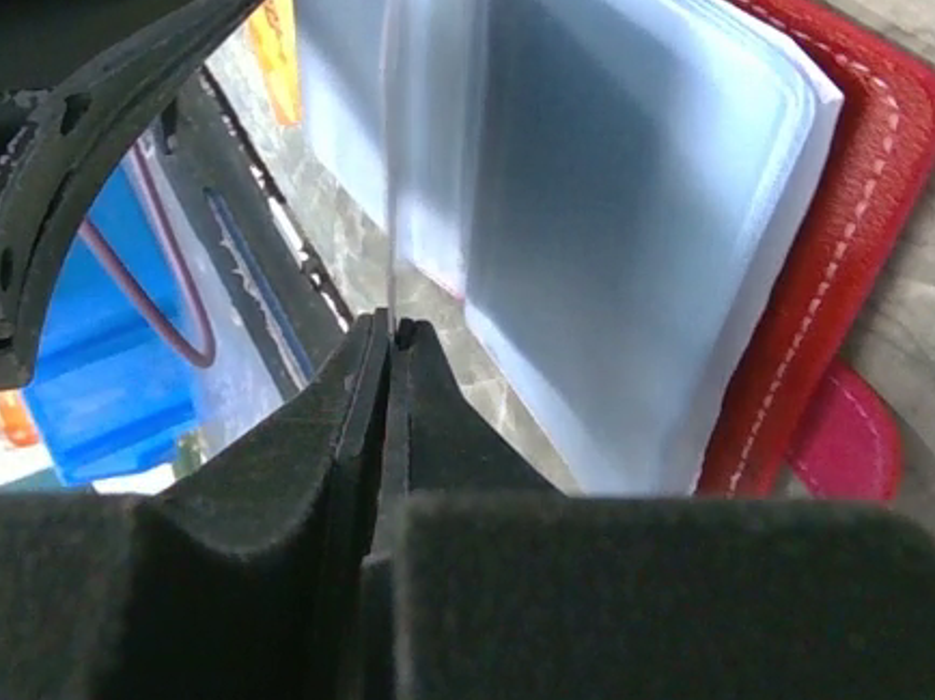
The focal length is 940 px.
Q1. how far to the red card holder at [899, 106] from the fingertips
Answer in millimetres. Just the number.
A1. 82

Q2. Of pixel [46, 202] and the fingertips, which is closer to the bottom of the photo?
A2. the fingertips

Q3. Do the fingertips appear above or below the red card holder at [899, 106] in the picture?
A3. below

